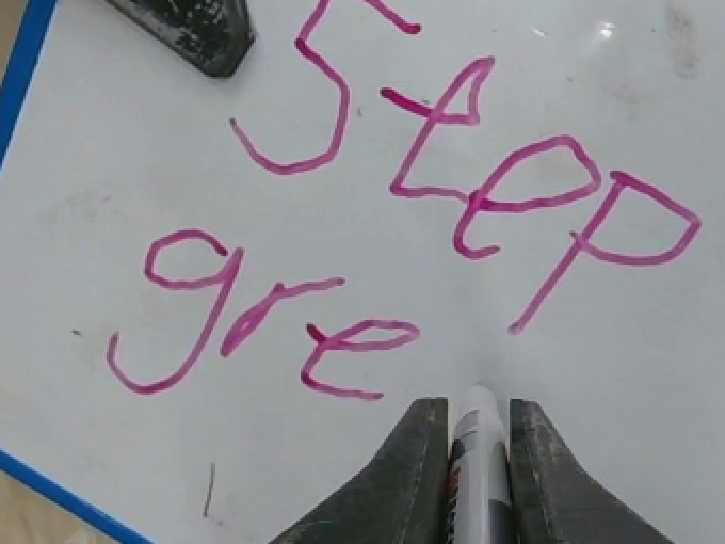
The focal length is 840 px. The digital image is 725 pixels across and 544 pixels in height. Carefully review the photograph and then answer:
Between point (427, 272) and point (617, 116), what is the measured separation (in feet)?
0.18

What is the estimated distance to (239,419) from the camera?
0.22 metres

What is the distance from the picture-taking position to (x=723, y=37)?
0.16m

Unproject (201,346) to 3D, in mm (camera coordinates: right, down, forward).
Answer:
(-39, 19, 217)

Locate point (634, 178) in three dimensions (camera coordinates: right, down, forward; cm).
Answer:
(5.6, -2.0, 17.0)

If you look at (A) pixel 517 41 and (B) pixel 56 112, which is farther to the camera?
(B) pixel 56 112

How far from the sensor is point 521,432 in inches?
5.20

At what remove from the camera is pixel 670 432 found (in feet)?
0.60

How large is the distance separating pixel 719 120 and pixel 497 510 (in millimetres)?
96

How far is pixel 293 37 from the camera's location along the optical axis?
0.19 meters

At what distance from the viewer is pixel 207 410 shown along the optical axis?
222mm

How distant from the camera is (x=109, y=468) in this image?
0.24 meters

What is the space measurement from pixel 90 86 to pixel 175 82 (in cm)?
2.2

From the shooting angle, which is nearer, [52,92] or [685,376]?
[685,376]

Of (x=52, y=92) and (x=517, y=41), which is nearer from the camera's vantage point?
(x=517, y=41)

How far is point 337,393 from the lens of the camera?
20.8 cm

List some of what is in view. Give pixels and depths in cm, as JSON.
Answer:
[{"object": "whiteboard", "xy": [706, 71], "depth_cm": 15.9}]

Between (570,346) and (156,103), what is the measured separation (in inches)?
4.29
